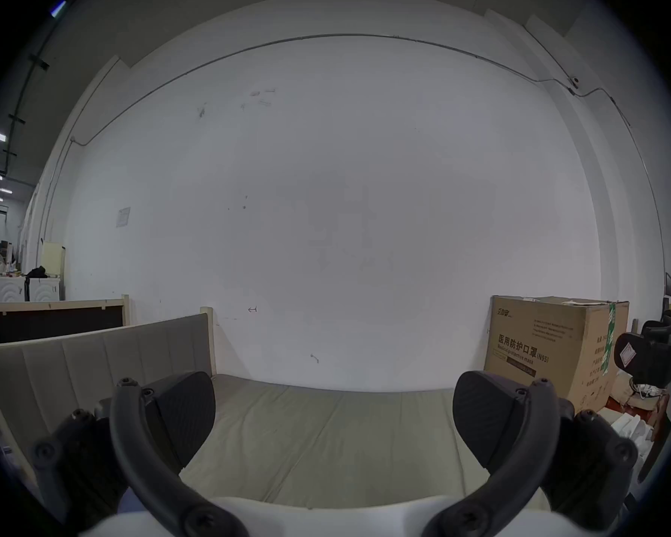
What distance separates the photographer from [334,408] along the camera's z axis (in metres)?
0.783

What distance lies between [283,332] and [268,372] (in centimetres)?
25.2

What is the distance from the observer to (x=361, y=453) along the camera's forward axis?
0.500 meters

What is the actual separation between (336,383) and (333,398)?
0.098 meters

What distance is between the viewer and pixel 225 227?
1070mm

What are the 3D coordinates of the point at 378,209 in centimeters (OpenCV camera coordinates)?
(20.8, -29.0, 100.6)

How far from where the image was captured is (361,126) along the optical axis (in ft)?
3.417

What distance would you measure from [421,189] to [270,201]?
78.6cm

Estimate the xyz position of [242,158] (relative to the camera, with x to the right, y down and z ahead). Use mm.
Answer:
(-554, -658, 1093)

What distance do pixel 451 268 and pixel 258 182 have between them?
3.629ft

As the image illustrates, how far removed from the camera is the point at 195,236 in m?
1.086

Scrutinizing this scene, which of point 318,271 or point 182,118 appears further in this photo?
point 182,118

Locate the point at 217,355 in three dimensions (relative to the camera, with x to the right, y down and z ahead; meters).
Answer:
(-0.668, 0.490, 1.029)

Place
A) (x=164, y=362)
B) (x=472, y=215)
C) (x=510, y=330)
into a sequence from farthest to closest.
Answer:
1. (x=472, y=215)
2. (x=510, y=330)
3. (x=164, y=362)

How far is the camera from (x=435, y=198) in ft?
3.229

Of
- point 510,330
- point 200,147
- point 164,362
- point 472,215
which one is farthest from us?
point 200,147

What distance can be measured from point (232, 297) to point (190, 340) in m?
0.321

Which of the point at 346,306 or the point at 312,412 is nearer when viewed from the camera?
the point at 312,412

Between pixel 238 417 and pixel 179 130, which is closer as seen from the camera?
pixel 238 417

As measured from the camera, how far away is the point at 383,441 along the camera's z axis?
558 mm

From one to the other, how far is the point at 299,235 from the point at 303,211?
0.126 m

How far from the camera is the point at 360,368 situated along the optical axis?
96.6 cm

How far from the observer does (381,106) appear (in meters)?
1.038
